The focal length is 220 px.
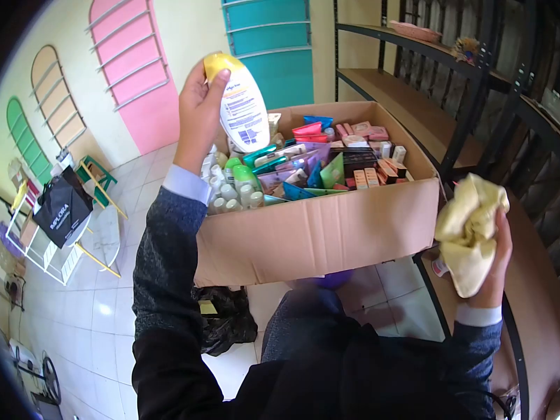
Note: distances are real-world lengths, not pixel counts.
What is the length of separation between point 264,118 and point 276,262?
25.1 centimetres

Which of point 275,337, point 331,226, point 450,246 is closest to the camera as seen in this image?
point 450,246

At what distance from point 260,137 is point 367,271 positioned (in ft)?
2.636

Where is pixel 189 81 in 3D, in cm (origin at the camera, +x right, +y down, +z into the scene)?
(-11.3, -15.3, 20.9)

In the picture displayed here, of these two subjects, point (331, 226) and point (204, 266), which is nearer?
point (331, 226)

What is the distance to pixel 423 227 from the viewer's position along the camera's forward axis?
36.5 centimetres

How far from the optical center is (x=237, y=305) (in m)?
0.870

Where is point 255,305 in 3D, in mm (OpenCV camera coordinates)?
(-116, 411, 868)

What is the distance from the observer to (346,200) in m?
0.350

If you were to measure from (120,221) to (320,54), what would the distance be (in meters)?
1.885

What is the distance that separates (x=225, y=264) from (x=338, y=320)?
40.6 centimetres

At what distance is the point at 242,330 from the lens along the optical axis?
2.626 ft

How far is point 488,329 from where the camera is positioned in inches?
6.46

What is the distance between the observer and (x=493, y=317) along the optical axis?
6.43 inches

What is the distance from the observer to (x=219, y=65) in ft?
0.712

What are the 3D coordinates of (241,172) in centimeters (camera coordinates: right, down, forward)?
(-8.7, -8.3, 47.2)

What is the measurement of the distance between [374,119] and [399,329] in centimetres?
78.7

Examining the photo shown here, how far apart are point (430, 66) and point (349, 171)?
1357mm

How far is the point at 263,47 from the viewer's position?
1.290 metres

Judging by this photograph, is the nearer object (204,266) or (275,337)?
(204,266)

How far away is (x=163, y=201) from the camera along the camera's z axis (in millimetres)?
239

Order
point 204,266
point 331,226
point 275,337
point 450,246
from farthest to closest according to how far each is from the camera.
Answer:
point 275,337
point 204,266
point 331,226
point 450,246
